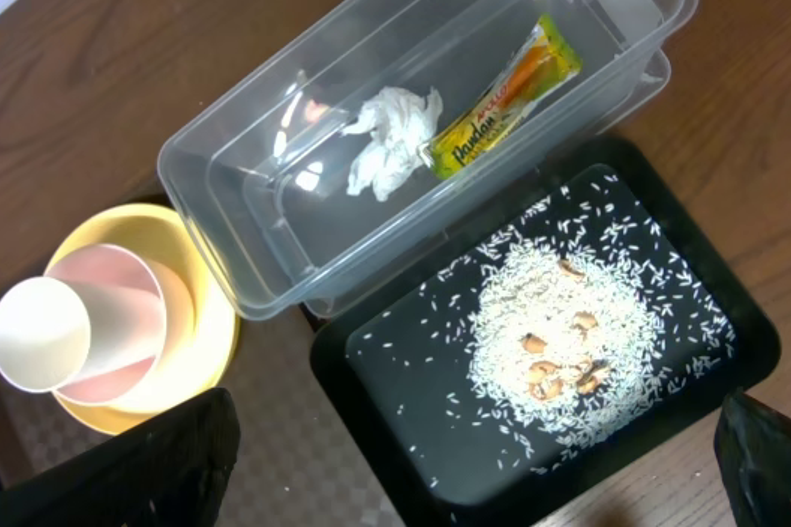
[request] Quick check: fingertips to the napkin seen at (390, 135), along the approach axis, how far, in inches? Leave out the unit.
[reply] 11.1
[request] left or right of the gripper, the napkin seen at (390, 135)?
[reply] left
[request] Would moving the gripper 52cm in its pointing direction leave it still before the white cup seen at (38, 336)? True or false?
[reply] False.
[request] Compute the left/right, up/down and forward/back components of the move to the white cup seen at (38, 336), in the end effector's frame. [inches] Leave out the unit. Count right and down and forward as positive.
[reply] [-12.0, 4.7, 8.2]
